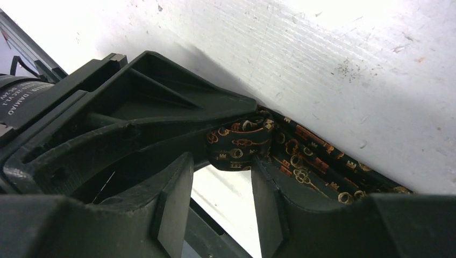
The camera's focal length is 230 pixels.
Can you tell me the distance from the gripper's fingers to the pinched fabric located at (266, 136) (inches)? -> That's about 1.2in.
